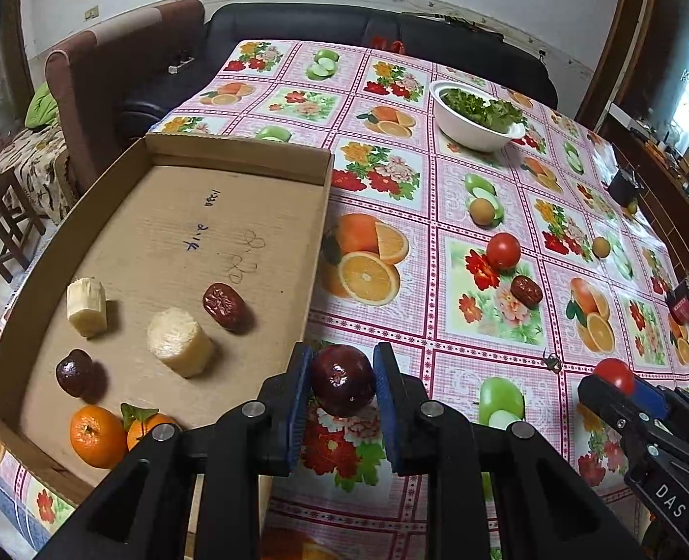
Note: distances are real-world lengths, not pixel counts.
* **the point at <236, 80> / the point at <289, 95> distance:** 0.110m
* **the point at <325, 393> camera distance:** 0.108m
* **depth to the point at <156, 93>:** 0.921m
* **the point at <236, 80> camera range:** 0.395m
